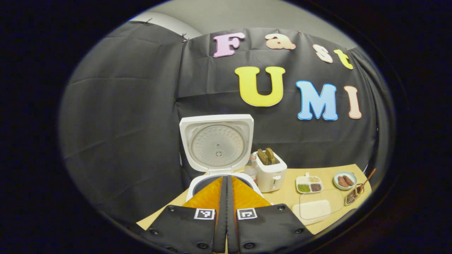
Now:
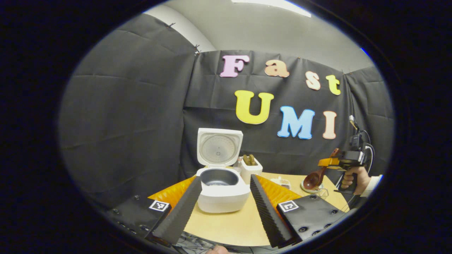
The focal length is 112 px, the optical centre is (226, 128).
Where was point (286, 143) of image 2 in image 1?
[309, 128]
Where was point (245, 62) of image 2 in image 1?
[240, 39]
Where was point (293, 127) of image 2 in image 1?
[315, 106]
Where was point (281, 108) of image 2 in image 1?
[297, 83]
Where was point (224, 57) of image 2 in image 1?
[215, 38]
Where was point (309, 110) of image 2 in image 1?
[330, 84]
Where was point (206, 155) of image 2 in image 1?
[200, 157]
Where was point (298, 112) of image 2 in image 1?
[318, 88]
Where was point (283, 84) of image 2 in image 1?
[292, 56]
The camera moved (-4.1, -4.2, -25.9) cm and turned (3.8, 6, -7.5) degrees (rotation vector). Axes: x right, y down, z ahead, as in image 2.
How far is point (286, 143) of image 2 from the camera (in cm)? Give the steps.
In image 1: (309, 128)
Lens distortion: too large to triangulate
Depth by eye ≈ 100.2 cm
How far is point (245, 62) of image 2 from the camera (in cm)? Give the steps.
In image 1: (240, 39)
Lens distortion: too large to triangulate
Depth by eye ≈ 105.2 cm
